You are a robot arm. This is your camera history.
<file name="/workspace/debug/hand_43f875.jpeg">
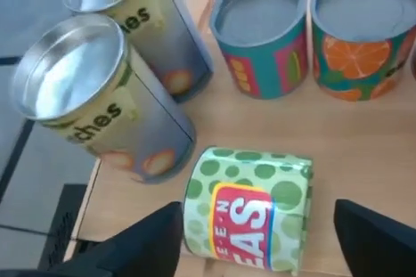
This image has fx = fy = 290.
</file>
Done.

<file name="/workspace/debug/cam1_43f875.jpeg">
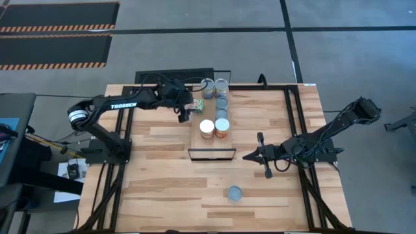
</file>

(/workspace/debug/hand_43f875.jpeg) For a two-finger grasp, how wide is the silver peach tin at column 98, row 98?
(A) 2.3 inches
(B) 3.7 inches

(A) 2.3 inches

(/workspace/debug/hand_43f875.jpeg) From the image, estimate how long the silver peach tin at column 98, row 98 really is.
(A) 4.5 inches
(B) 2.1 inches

(A) 4.5 inches

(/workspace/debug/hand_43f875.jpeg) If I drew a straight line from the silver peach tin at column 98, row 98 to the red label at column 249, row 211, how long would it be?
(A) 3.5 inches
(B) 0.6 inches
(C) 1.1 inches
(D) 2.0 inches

(A) 3.5 inches

